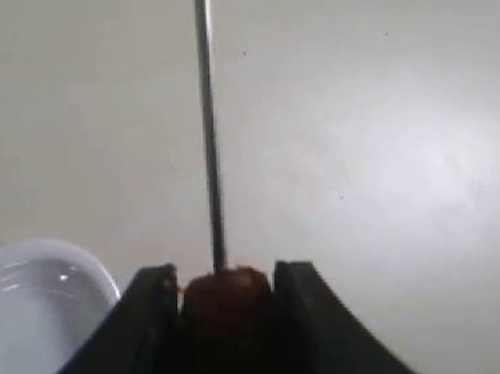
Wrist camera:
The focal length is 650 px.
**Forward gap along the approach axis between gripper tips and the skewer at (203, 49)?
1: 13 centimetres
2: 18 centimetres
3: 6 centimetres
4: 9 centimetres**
2

